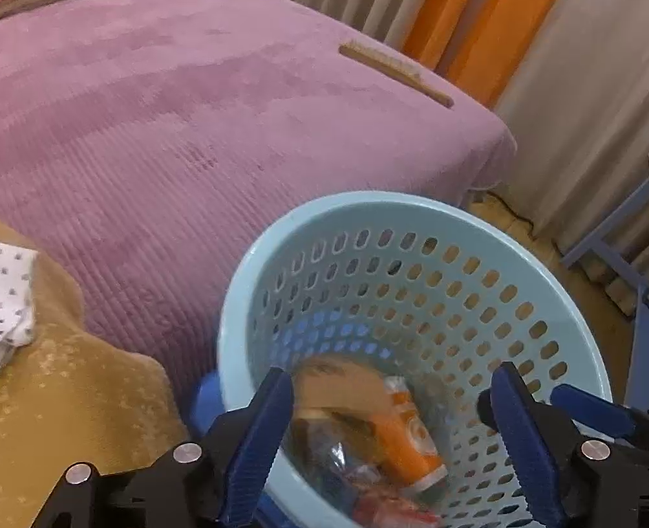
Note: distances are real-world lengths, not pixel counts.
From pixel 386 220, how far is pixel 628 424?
0.716ft

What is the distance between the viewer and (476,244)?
0.31m

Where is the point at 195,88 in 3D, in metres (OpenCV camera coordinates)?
(-0.248, -0.318, 0.659)

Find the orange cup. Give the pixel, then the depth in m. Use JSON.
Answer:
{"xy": [407, 435], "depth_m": 0.344}

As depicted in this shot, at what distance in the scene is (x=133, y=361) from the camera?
18.9cm

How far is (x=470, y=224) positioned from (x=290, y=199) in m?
0.28

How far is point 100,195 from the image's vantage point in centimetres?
44.2

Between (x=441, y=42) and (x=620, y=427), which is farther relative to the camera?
(x=441, y=42)

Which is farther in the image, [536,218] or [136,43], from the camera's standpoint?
[536,218]

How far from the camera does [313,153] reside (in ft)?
2.00

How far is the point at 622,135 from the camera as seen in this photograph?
1.15m

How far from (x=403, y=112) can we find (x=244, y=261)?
27.79 inches

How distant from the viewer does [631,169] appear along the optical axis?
3.852ft

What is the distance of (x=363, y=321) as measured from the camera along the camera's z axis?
384 millimetres

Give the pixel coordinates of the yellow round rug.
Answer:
(6,428)

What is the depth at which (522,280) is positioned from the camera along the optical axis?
0.30m

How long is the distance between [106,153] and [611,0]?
1.60 m

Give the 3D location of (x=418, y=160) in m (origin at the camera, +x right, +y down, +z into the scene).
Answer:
(0.171, -0.195, 0.713)

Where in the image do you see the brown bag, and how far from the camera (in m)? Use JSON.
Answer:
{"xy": [336, 376], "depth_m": 0.353}

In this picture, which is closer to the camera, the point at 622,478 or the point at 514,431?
the point at 622,478

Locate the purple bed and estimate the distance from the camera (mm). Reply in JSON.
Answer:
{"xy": [136, 92], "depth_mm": 611}

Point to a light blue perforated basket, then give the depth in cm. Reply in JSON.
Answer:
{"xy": [329, 228], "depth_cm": 27.0}
